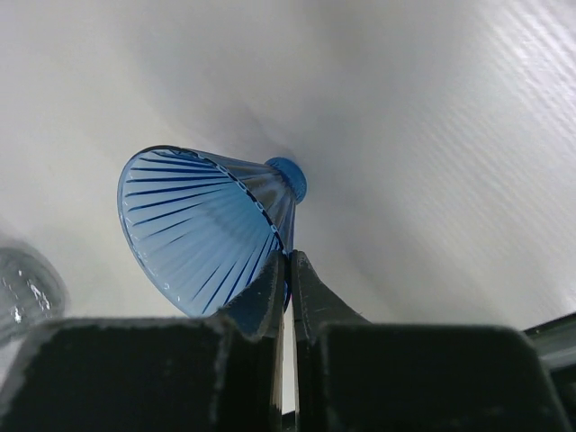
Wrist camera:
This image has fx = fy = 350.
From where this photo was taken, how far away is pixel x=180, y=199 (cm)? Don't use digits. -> nineteen centimetres
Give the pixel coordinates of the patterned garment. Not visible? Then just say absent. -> absent
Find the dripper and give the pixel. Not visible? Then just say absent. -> x=202, y=229
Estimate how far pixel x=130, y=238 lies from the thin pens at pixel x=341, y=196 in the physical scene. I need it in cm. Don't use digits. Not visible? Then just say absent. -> absent
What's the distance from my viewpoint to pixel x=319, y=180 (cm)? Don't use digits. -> twenty-one centimetres
